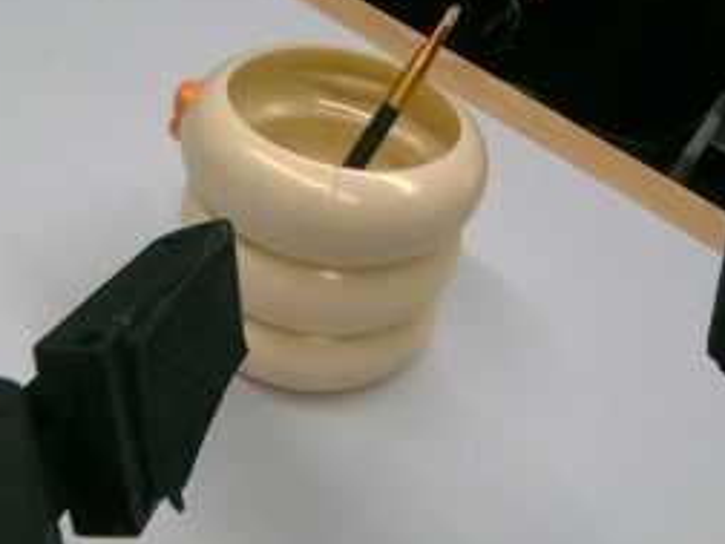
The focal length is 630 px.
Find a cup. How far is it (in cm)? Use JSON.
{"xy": [349, 231], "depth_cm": 18.2}
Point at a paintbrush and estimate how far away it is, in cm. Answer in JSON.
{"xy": [375, 133], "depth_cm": 22.9}
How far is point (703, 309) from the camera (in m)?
0.329
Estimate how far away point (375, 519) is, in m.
0.206
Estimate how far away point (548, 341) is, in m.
0.286
